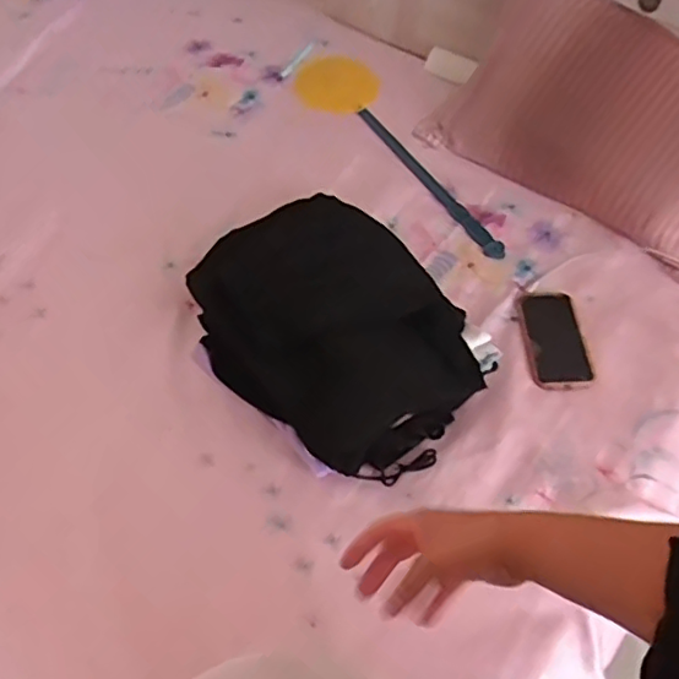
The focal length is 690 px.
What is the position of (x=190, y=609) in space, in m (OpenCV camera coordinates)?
(-0.168, 0.305, 0.775)

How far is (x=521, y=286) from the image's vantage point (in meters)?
1.061

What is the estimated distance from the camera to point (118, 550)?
80.7cm

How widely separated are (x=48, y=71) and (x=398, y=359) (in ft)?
3.204

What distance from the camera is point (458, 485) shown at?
84.7cm

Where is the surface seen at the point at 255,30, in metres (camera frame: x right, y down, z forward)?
(-0.171, -0.630, 1.397)

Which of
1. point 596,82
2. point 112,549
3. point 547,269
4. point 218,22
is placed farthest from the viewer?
point 218,22

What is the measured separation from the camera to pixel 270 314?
0.852 metres

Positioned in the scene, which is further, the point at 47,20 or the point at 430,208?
the point at 47,20

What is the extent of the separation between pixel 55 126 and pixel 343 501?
0.882 metres

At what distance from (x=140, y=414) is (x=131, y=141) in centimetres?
56.8

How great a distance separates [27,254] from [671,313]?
38.63 inches

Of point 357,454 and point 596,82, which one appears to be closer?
point 357,454

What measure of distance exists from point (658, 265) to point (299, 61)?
2.404ft

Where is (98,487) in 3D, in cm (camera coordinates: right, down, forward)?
(-29.8, 18.3, 85.0)

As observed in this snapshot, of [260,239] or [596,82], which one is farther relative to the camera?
[596,82]

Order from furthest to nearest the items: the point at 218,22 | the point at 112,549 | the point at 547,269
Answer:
the point at 218,22, the point at 547,269, the point at 112,549

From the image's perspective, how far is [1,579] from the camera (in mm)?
786

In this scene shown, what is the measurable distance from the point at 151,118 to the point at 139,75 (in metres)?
0.127

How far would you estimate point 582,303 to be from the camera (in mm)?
1037

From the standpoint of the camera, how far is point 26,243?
1072 mm

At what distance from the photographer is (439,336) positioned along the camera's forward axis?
0.820 m

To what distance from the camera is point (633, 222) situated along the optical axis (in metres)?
1.102
